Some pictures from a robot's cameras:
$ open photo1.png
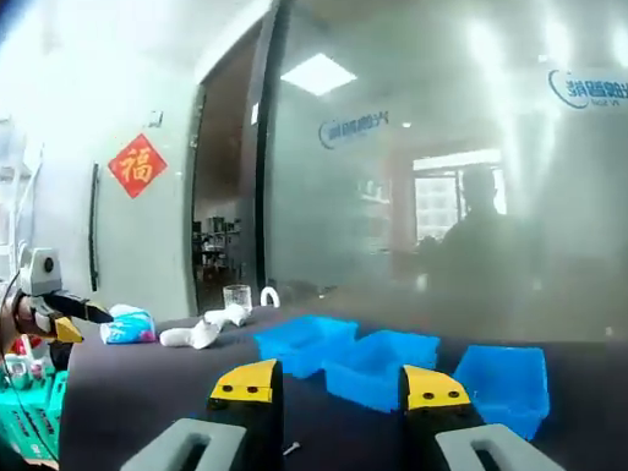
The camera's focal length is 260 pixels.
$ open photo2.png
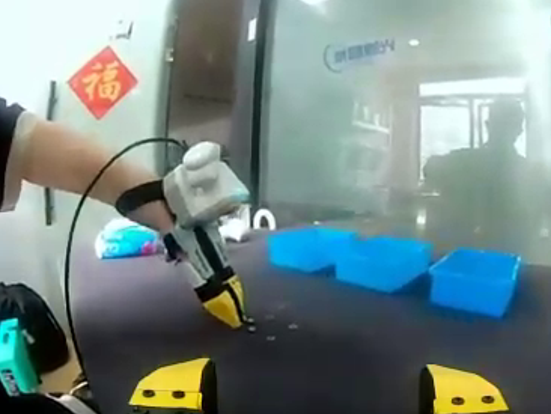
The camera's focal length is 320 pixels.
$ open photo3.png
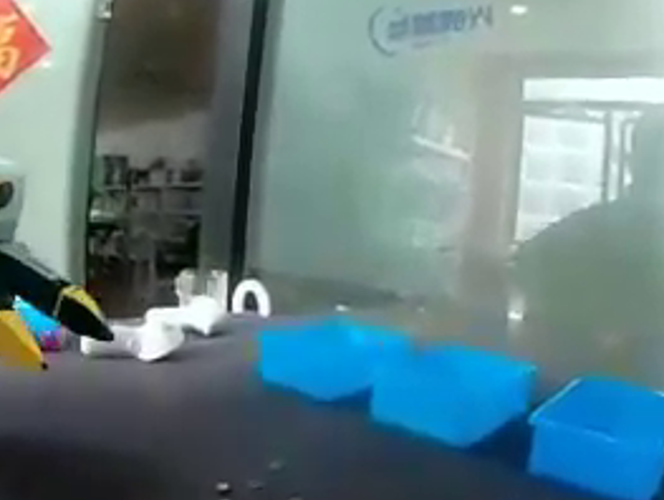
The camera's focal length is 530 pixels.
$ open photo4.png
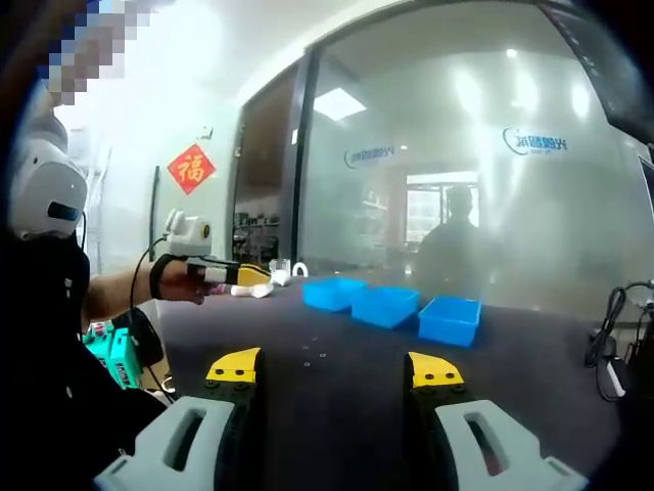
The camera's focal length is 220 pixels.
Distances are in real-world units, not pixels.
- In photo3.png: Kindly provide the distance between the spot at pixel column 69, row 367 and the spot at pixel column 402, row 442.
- 396 millimetres
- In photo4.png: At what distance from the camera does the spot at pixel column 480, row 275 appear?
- 563 millimetres
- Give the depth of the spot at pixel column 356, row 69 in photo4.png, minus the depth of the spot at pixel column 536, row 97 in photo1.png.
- 480 millimetres
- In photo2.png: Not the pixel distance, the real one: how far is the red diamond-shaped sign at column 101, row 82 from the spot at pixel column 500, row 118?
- 1895 millimetres
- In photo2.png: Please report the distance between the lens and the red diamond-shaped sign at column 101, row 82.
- 1563 millimetres
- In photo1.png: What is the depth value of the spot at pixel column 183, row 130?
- 1575 millimetres
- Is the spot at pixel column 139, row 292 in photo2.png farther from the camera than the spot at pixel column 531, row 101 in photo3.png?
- No
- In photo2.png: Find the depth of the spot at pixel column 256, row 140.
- 1109 millimetres
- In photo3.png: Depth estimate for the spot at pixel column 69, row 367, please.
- 571 millimetres
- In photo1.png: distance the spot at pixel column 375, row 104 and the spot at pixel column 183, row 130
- 1518 millimetres
